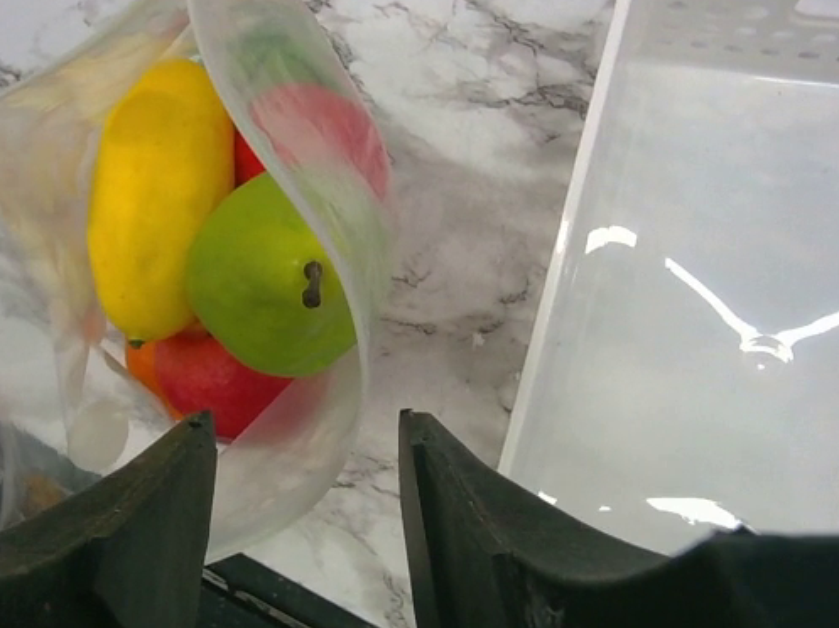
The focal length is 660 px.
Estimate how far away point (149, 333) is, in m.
0.26
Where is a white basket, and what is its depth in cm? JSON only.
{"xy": [696, 390], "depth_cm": 32.2}
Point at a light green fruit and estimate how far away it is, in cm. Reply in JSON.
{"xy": [260, 279], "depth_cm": 19.5}
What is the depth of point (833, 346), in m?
0.30
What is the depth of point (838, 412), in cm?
30.4
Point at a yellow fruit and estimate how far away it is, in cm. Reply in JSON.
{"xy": [164, 171], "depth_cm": 24.7}
